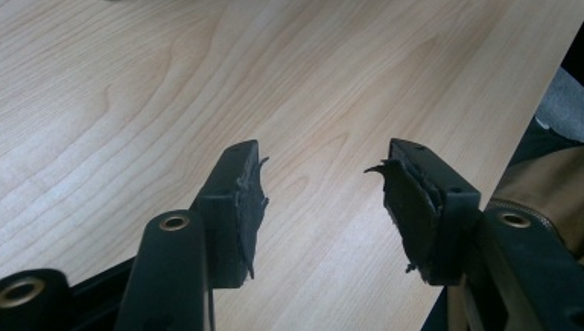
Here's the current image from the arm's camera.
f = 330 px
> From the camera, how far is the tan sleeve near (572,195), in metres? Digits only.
0.288
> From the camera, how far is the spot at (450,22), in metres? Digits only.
0.318
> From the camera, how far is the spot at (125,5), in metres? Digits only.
0.232
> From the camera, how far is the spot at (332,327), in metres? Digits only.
0.204
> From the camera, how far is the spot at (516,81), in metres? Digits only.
0.319
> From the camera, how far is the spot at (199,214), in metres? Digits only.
0.079
